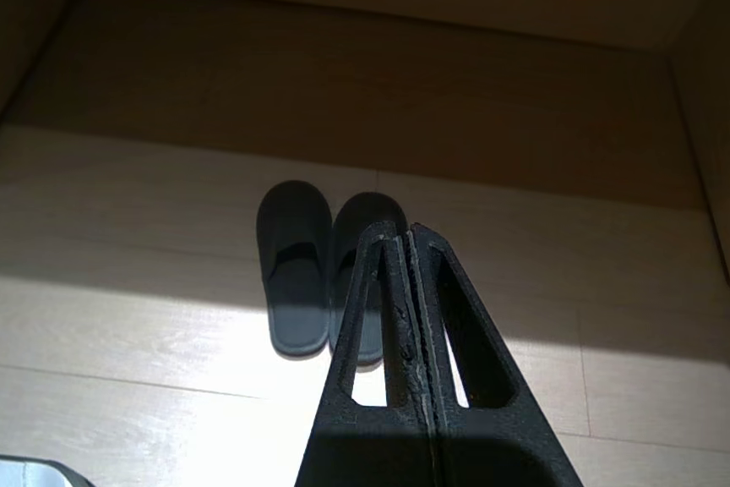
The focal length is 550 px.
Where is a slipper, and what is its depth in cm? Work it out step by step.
Pixel: (292, 215)
Opposite edges: (261, 268), (324, 268)
Size in pixels = 324 - 261 = 63 px
Real size: about 8.9 cm
Distance = focal length * real size / size in pixels = 550 * 8.9 / 63 = 77.7 cm
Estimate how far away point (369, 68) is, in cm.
98.8
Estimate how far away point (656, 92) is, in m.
1.012
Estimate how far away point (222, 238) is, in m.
0.795
